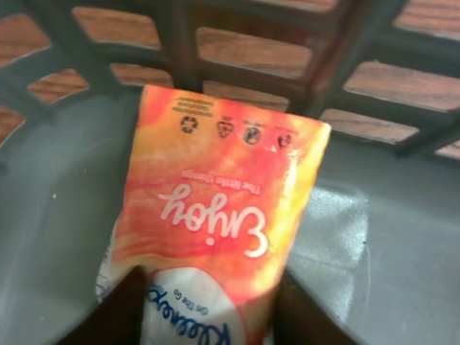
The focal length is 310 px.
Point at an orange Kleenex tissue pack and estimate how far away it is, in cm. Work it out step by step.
Location: (227, 154)
Edge pixels: (124, 205), (290, 247)
Size in the image = √((290 - 124)² + (247 - 205)²) = 171 px
True size ≈ 4.4 cm
Depth = focal length · true size / size in the image = 310 · 4.4 / 171 = 8.0 cm
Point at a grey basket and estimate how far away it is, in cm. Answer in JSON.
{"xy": [400, 257], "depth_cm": 10.9}
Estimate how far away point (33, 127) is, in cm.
11.0
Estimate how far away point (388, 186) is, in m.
0.111
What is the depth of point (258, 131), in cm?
7.7
